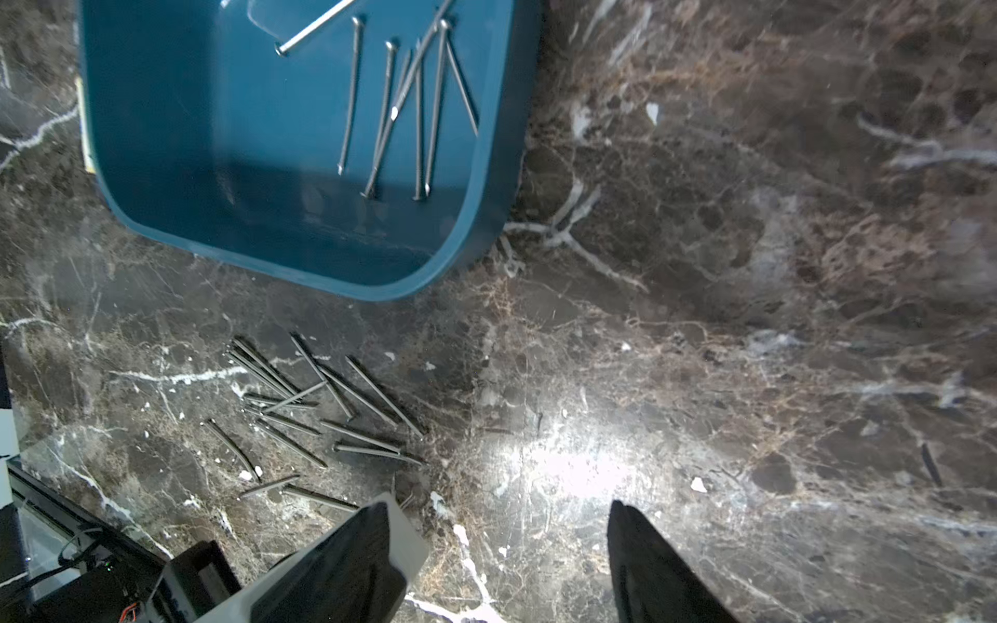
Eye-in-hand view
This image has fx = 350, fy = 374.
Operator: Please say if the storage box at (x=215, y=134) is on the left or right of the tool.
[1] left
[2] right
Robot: [1] left
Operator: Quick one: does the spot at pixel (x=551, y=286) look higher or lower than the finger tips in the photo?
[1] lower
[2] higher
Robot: [2] higher
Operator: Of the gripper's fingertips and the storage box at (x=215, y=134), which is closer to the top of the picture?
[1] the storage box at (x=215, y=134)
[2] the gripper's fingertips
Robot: [1] the storage box at (x=215, y=134)
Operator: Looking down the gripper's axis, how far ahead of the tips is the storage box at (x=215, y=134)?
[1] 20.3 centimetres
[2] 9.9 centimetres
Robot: [1] 20.3 centimetres
